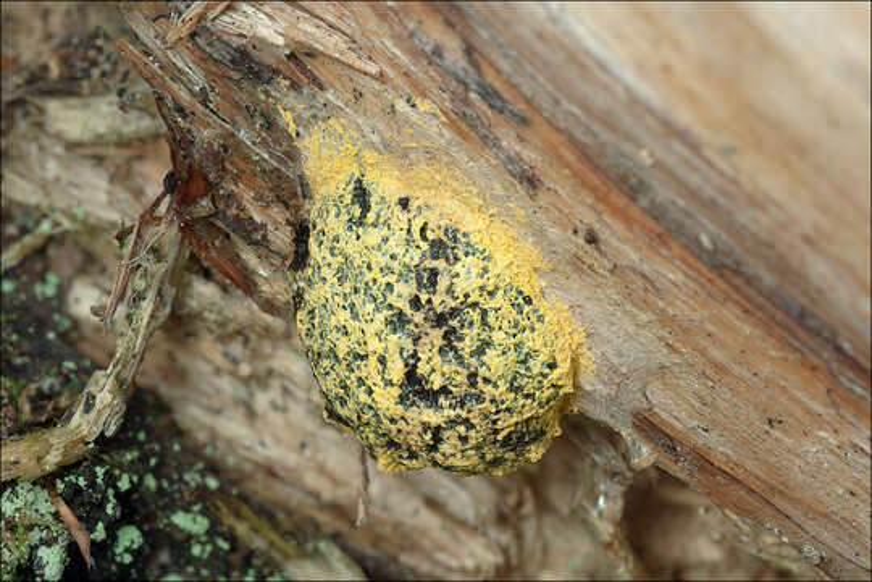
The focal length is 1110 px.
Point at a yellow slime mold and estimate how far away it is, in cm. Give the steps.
Position in the image: (427, 316)
Opposite edges: (314, 131), (520, 464)
Size in the image = √((520 - 314)² + (464 - 131)²) = 392 px
Physical size ≈ 5.2 cm
Distance = focal length · physical size / size in the image = 1110 · 5.2 / 392 = 14.7 cm
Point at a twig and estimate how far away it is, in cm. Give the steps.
Position in the image: (71, 524)
Opposite edges: (49, 480), (92, 566)
Size in the image = √((92 - 49)² + (566 - 480)²) = 96 px
Physical size ≈ 1.4 cm
Distance = focal length · physical size / size in the image = 1110 · 1.4 / 96 = 16.2 cm
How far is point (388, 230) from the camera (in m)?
0.147
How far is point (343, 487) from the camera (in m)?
0.187
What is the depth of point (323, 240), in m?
0.151
